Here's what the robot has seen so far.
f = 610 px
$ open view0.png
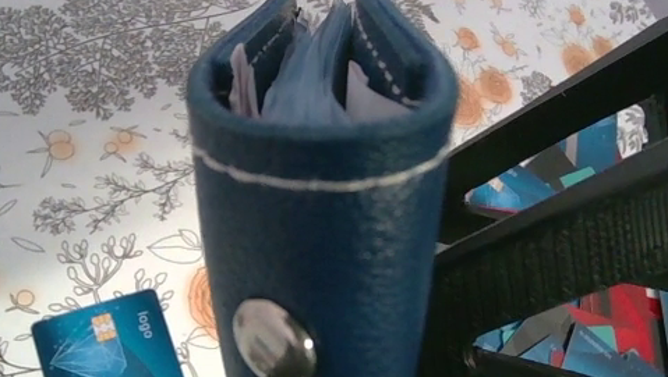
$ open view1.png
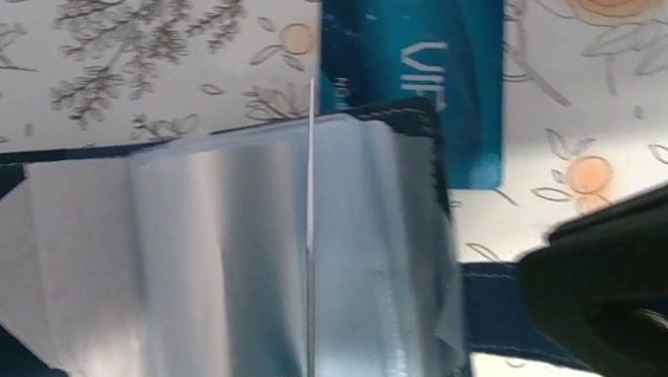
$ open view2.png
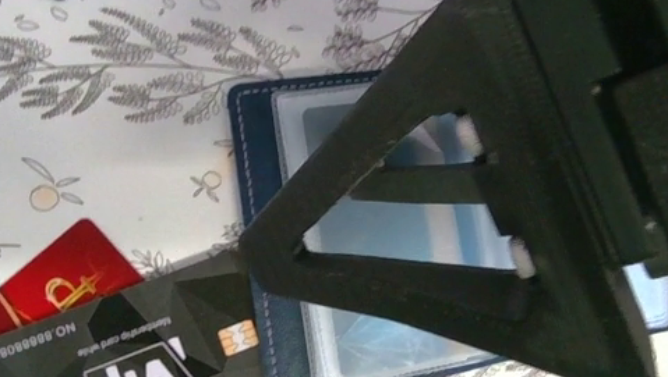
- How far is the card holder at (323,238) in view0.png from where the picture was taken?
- Along the camera's viewing axis, the card holder at (323,238) in view0.png is 2 inches out.
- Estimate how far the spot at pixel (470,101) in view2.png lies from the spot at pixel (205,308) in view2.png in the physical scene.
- From the spot at pixel (205,308) in view2.png to the spot at pixel (470,101) in view2.png it is 5 inches.
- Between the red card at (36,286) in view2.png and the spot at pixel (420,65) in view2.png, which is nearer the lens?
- In the comparison between the spot at pixel (420,65) in view2.png and the red card at (36,286) in view2.png, the closer to the camera is the spot at pixel (420,65) in view2.png.
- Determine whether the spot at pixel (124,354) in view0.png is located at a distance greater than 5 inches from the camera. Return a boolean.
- true
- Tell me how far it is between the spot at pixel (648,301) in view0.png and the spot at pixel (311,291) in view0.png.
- The vector from the spot at pixel (648,301) in view0.png to the spot at pixel (311,291) in view0.png has a length of 17 inches.
